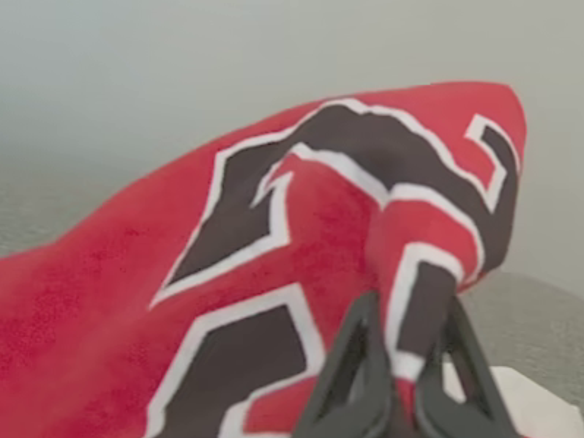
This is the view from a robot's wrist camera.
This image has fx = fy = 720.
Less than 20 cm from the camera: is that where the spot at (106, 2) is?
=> no
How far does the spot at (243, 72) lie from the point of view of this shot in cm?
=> 42.3
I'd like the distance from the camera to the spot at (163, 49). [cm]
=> 42.4
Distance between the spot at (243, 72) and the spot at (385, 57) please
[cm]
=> 8.0
